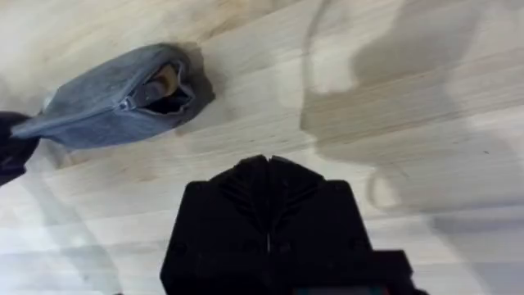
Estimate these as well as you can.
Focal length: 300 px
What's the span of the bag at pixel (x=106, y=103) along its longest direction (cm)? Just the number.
18.1

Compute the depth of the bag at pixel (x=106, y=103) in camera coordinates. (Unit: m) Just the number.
0.273

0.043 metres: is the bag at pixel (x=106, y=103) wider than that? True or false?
True

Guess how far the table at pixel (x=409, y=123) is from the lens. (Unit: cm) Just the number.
27.1

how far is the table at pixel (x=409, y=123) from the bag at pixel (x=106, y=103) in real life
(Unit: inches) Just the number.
10.9

